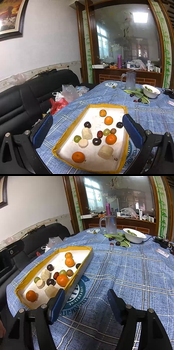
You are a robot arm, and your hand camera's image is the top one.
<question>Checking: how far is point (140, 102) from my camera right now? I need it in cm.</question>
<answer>It's 41.4 cm away.</answer>
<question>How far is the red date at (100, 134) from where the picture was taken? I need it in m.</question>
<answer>0.238 m, roughly.</answer>
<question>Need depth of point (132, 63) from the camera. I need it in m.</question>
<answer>It's about 1.164 m away.</answer>
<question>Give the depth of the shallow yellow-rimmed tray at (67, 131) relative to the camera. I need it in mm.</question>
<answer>It's about 235 mm away.</answer>
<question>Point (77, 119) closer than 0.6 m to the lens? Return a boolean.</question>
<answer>True</answer>
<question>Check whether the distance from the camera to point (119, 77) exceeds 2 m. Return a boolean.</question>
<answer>False</answer>
